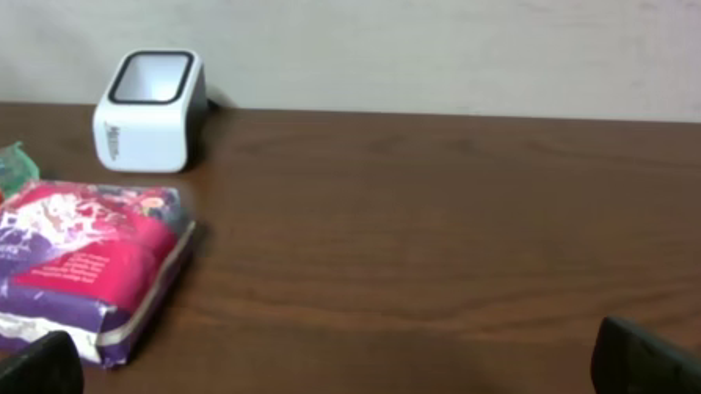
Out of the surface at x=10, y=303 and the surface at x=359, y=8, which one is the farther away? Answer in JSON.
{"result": "surface at x=359, y=8"}
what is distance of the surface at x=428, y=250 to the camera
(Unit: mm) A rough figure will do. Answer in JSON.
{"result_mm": 389}
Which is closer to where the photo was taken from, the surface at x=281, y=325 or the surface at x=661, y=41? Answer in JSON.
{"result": "surface at x=281, y=325"}
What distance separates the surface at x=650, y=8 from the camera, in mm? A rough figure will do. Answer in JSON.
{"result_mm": 535}
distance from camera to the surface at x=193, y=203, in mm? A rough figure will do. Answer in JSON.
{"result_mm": 438}
